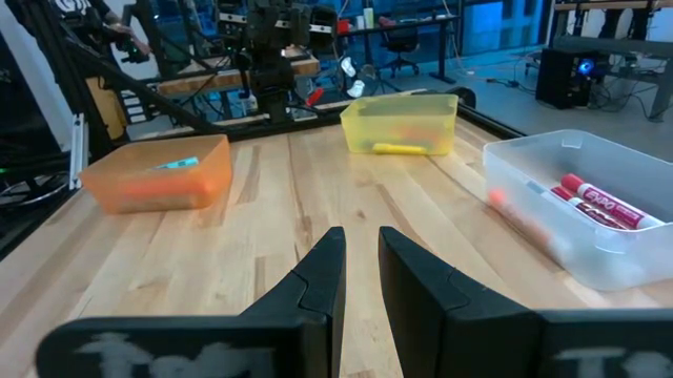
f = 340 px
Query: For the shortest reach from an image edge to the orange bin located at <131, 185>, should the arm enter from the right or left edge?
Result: left
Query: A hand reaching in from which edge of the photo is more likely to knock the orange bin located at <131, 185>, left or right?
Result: left
